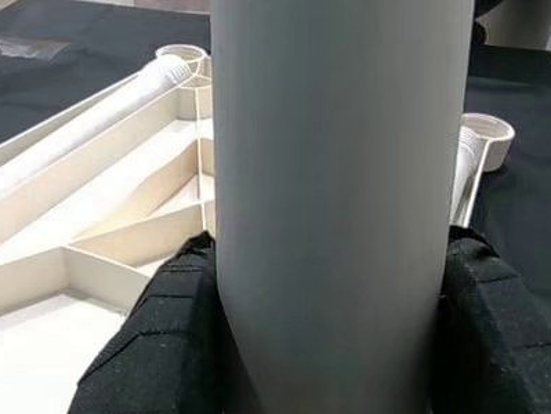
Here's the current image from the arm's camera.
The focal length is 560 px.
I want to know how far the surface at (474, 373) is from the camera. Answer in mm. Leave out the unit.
70

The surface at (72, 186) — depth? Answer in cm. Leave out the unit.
42.8

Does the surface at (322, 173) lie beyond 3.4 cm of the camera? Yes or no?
Yes.

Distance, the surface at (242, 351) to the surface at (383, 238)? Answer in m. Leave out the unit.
0.026

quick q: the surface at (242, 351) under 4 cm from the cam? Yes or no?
No.

